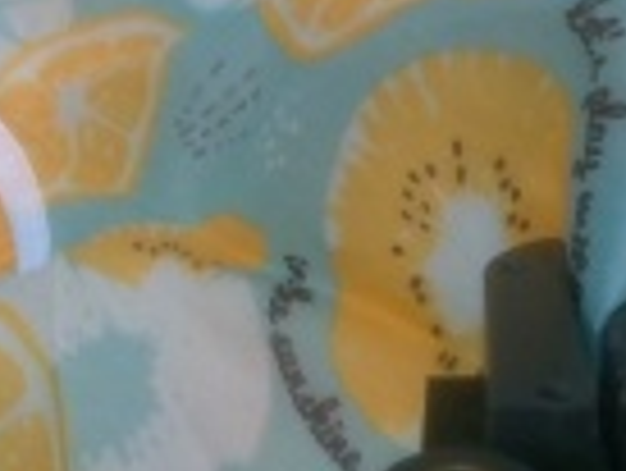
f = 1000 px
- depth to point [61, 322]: 0.168m
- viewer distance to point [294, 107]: 0.154m
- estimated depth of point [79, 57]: 0.196m
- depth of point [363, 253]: 0.131m
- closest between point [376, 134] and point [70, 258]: point [376, 134]
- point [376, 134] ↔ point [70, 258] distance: 0.068m
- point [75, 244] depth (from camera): 0.175m
